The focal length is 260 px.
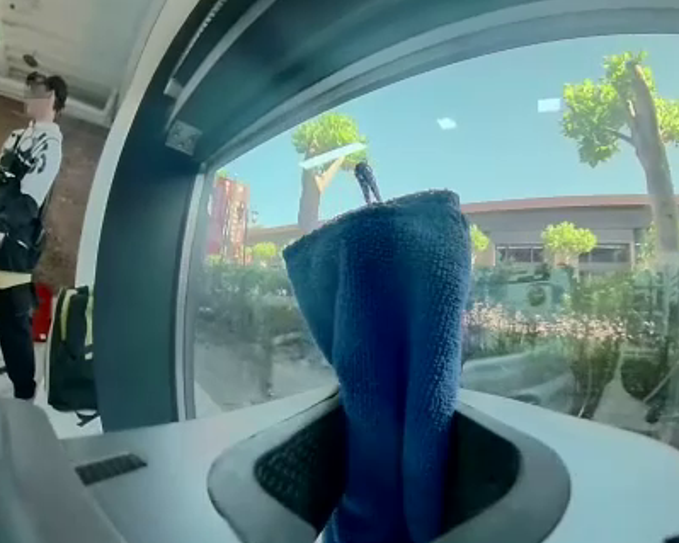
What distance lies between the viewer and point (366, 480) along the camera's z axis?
74 millimetres

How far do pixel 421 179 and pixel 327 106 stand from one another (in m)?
0.119

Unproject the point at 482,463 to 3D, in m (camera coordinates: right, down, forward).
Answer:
(0.037, 0.055, 0.055)

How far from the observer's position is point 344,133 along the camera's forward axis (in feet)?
0.702

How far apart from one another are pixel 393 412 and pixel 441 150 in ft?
0.549

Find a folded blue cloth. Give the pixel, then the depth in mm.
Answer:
(392,346), 73 mm

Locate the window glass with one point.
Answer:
(615, 257)

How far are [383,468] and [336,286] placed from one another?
0.206 feet

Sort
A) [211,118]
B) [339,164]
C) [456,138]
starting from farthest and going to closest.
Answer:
[211,118] → [339,164] → [456,138]

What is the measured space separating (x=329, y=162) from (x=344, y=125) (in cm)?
3.7

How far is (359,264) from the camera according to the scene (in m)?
0.080

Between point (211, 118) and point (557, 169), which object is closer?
point (557, 169)

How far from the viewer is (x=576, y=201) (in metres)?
0.109

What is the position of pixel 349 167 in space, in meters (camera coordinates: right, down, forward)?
(0.007, -0.089, 0.212)

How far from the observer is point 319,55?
0.167m

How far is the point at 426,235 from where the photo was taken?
7.2 centimetres

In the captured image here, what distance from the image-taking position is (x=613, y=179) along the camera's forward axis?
9.2 cm

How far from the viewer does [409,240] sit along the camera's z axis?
74 mm

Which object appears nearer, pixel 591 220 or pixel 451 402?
pixel 451 402
